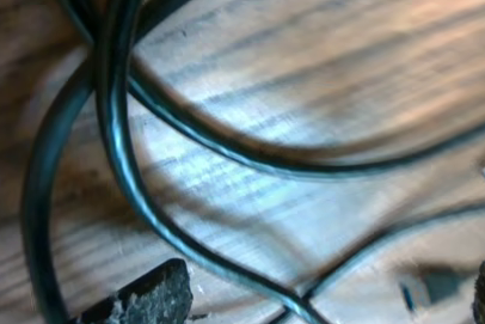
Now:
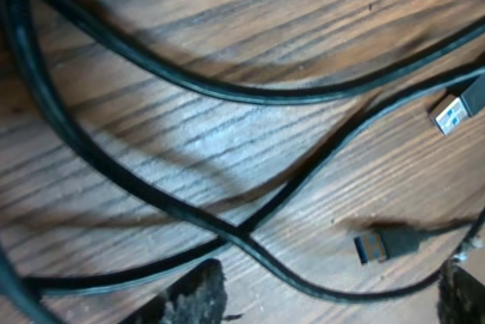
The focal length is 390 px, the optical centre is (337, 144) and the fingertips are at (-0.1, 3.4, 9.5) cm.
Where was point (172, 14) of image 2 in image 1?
[250, 79]
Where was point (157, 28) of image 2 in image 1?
[234, 92]
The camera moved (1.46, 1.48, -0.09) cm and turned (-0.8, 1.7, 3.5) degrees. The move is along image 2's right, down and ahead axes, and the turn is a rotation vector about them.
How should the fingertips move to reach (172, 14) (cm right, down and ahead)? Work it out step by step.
Same point in image 1: (250, 79)
Lens distortion: small
Corrected for the turn = (250, 79) rotated by (0.8, -1.7, -3.5) degrees = (234, 79)
Disparity in y = 79 - 14 = 65 px
Pixels from centre = 79 - 144 = -65 px
Depth = (focal length × move down - pixels from centre × move ahead) / disparity = (390 × 1.48 - (-65) × (-0.09)) / 65 = (577.2 - 5.85) / 65 = 571.35 / 65 = 8.8 cm
Right of the camera = (x - centre x) × depth / focal length = (172 - 337) × 8.8 / 390 = -3.7 cm
Down from the camera = (y - centre y) × depth / focal length = (14 - 144) × 8.8 / 390 = -2.9 cm
From the fingertips = (right, down, depth) - fingertips = (-3.7, -2.9, 8.8) - (-0.1, 3.4, 9.5) = (-3.6, -6.3, -0.7) cm
Between the fingers? no
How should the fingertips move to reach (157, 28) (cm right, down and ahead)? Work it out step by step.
Same point in image 1: (234, 92)
Lens distortion: small
Corrected for the turn = (234, 92) rotated by (0.8, -1.7, -3.5) degrees = (218, 93)
Disparity in y = 93 - 28 = 65 px
Pixels from centre = 93 - 144 = -51 px
Depth = (focal length × move down - pixels from centre × move ahead) / disparity = (390 × 1.48 - (-51) × (-0.09)) / 65 = (577.2 - 4.59) / 65 = 572.61 / 65 = 8.8 cm
Right of the camera = (x - centre x) × depth / focal length = (157 - 337) × 8.8 / 390 = -4.1 cm
Down from the camera = (y - centre y) × depth / focal length = (28 - 144) × 8.8 / 390 = -2.6 cm
From the fingertips = (right, down, depth) - fingertips = (-4.1, -2.6, 8.8) - (-0.1, 3.4, 9.5) = (-4.0, -6.0, -0.7) cm
Between the fingers? no
